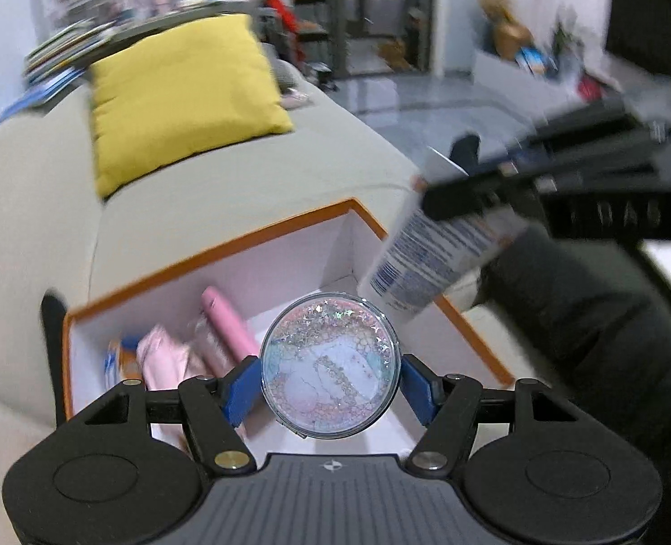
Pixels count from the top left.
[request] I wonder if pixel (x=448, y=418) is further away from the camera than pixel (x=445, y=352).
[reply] No.
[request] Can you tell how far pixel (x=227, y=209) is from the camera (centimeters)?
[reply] 48.6
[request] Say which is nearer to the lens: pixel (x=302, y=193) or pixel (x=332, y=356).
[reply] pixel (x=332, y=356)
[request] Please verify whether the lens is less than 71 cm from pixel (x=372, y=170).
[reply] Yes.
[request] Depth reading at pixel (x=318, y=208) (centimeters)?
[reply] 28.3
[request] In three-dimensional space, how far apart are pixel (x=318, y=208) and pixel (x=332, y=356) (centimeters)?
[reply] 17.6
